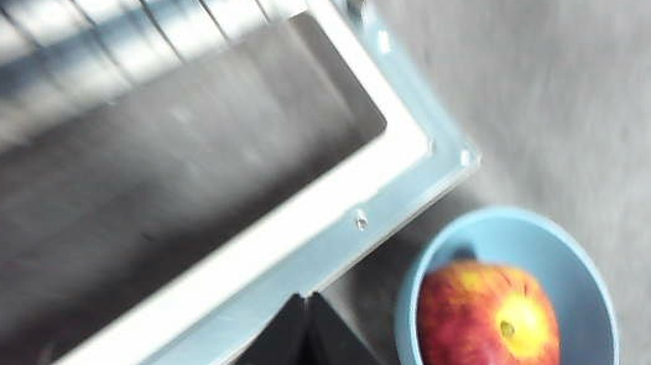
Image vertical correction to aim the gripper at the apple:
Down
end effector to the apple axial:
12cm
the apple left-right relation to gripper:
Right
